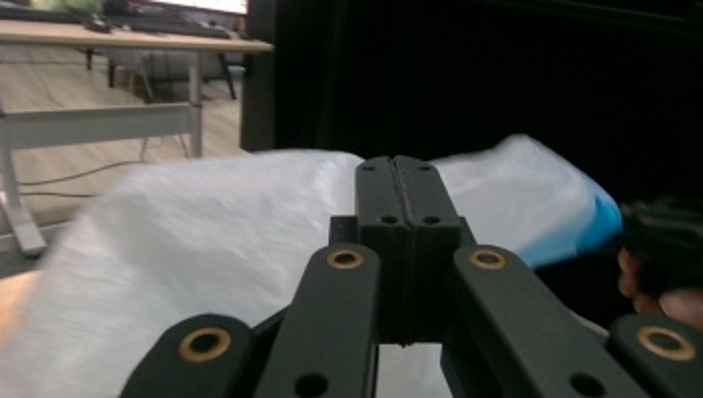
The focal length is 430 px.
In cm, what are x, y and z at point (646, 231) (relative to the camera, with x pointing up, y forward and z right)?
(-1.6, 21.0, 14.8)

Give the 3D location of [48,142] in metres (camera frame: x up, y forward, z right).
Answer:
(0.215, 1.676, -1.149)

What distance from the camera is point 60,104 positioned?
2.85m

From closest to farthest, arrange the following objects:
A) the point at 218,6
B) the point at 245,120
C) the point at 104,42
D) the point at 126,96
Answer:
the point at 104,42 < the point at 218,6 < the point at 245,120 < the point at 126,96

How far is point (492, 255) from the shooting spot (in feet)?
0.26

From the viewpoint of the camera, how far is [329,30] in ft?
5.18

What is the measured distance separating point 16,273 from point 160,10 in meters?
1.09

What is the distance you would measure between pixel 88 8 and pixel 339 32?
896mm

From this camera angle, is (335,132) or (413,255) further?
(335,132)

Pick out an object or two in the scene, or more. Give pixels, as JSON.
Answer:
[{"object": "white film", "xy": [214, 227]}]

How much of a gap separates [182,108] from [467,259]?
6.918ft

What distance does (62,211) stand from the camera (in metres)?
1.76

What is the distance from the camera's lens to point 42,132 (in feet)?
5.39

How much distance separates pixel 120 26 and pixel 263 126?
0.68m

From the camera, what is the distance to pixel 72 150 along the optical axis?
7.522ft

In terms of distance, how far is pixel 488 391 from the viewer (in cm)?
7.0

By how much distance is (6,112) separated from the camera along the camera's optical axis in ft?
5.13

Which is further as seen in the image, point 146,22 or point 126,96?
point 126,96
